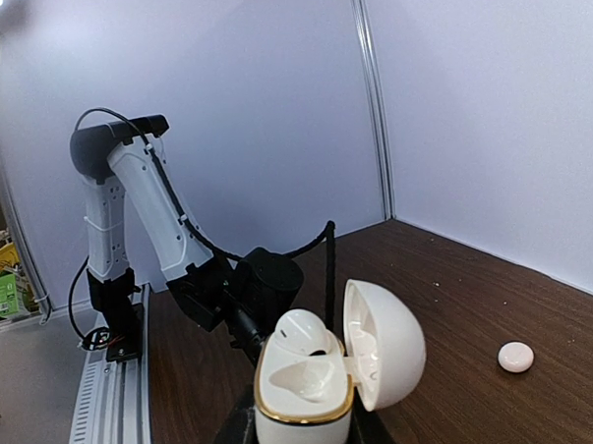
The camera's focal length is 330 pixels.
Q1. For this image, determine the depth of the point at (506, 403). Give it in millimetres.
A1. approx. 296 millimetres

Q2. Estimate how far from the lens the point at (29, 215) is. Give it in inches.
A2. approx. 24.4 inches

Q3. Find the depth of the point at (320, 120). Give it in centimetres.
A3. approx. 86.7 centimetres

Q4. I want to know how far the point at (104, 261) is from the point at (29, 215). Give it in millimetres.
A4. approx. 367 millimetres

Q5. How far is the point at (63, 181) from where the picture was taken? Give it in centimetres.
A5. approx. 64.2 centimetres

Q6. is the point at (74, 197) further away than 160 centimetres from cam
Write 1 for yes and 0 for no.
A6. 0

